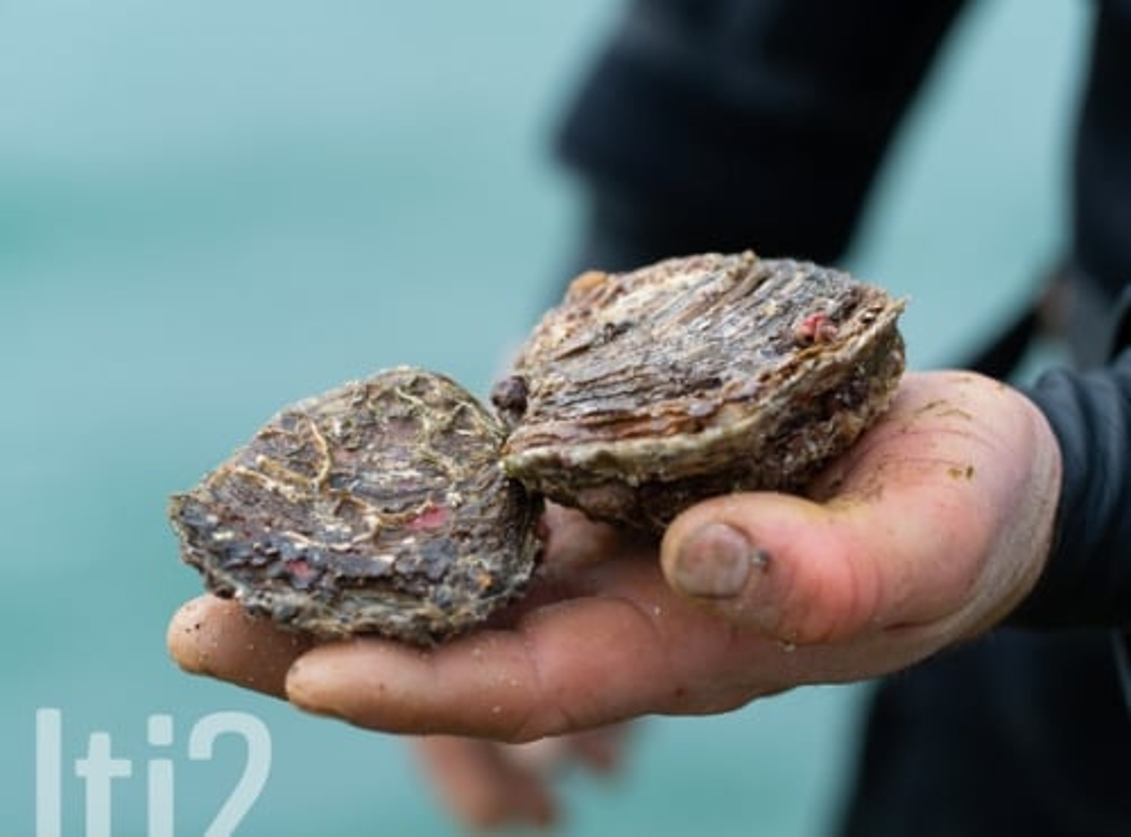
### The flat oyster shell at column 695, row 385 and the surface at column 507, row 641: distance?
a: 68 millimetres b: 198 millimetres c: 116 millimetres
a

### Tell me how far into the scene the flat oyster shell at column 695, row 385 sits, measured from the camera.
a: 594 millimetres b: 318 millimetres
a

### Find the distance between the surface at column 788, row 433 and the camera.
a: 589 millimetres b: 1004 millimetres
a

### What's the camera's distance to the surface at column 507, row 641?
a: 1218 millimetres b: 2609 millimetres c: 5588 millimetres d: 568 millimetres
d

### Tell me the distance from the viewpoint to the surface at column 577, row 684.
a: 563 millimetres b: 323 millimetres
a

